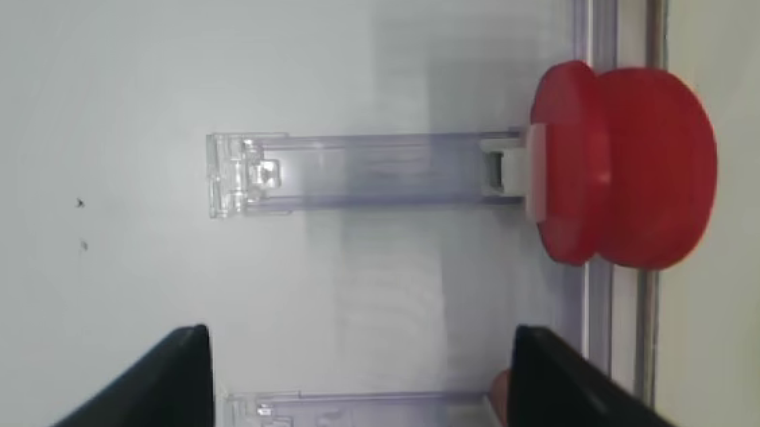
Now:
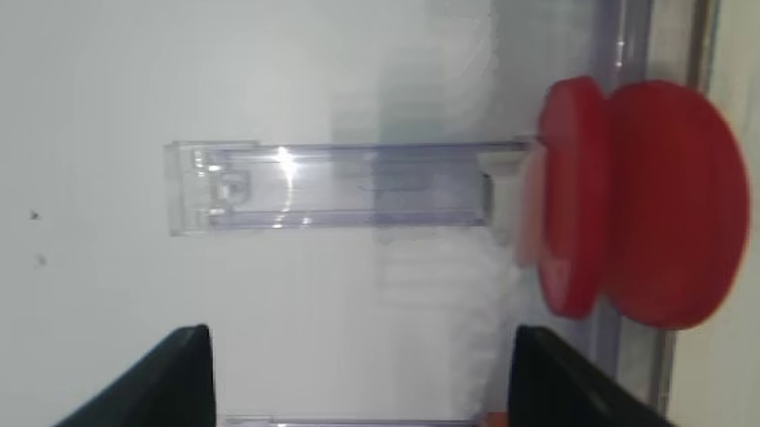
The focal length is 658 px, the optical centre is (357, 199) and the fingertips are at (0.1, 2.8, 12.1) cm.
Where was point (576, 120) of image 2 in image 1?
[574, 94]
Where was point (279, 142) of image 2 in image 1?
[305, 134]
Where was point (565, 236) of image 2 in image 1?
[566, 198]
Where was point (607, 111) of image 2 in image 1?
[599, 87]
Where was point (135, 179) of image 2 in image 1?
[177, 167]
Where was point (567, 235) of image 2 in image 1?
[569, 196]
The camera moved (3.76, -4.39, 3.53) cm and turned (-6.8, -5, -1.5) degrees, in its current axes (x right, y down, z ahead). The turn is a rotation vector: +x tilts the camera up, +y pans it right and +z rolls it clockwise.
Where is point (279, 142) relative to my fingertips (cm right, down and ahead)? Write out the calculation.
Match in image 1: (305, 134)
Lens distortion: small
Corrected for the turn = (305, 134) rotated by (6.8, 5, 1.5) degrees = (365, 53)
Disparity in y = 53 − 142 = -89 px
Pixels from centre = 53 − 199 = -146 px
Depth = (focal length × move down − pixels from centre × move ahead) / disparity = (658 × (-4.39) − (-146) × 3.53) / (-89) = (-2888.62 − (-515.38)) / (-89) = -2373.24 / (-89) = 26.7 cm
Right of the camera = (x − centre x) × depth / focal length = (279 − 357) × 26.7 / 658 = -3.2 cm
Down from the camera = (y − centre y) × depth / focal length = (142 − 199) × 26.7 / 658 = -2.3 cm
Offset = (right, down, depth) − fingertips = (-3.2, -2.3, 26.7) − (0.1, 2.8, 12.1) = (-3.3, -5.1, 14.6) cm
If I closed now, would that point be between the fingertips? no
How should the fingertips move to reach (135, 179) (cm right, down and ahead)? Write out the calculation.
Match in image 1: (177, 167)
Lens distortion: small
Corrected for the turn = (177, 167) rotated by (6.8, 5, 1.5) degrees = (237, 85)
Disparity in x = 237 − 135 = 102 px
Pixels from centre = 237 − 357 = -120 px
Depth = (focal length × move right − pixels from centre × move ahead) / disparity = (658 × 3.76 − (-120) × 3.53) / 102 = (2474.08 − (-423.6)) / 102 = 2897.68 / 102 = 28.4 cm
Right of the camera = (x − centre x) × depth / focal length = (135 − 357) × 28.4 / 658 = -9.6 cm
Down from the camera = (y − centre y) × depth / focal length = (179 − 199) × 28.4 / 658 = -0.9 cm
Offset = (right, down, depth) − fingertips = (-9.6, -0.9, 28.4) − (0.1, 2.8, 12.1) = (-9.7, -3.7, 16.3) cm
If I closed now, would that point be between the fingertips? no
